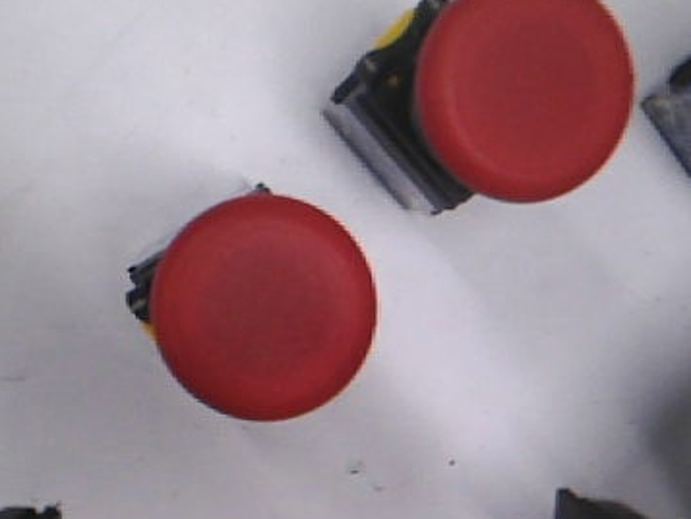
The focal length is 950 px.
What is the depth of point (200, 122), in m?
0.222
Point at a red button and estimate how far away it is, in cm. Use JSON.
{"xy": [525, 76], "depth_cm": 15.8}
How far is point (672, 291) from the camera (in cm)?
25.1
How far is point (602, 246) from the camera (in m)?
0.246
